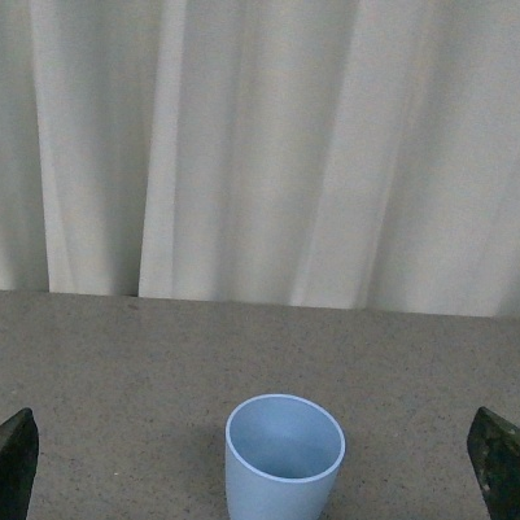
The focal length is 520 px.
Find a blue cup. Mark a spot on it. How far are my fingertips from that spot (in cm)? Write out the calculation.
Where the fingertips would meet: pixel (244, 427), depth ≈ 10.2 cm
Blue cup: pixel (284, 441), depth ≈ 39.5 cm
Forward = object depth - fingertip depth = 39.5 - 10.2 = 29.3 cm
Right of the fingertips ≈ 5.7 cm
Down from the fingertips ≈ 7.2 cm
Distance = √(forward² + right² + down²) = √(29.3² + 5.7² + 7.2²) = 30.7 cm
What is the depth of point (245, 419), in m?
0.377
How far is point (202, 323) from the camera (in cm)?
66.0
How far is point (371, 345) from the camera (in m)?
0.623
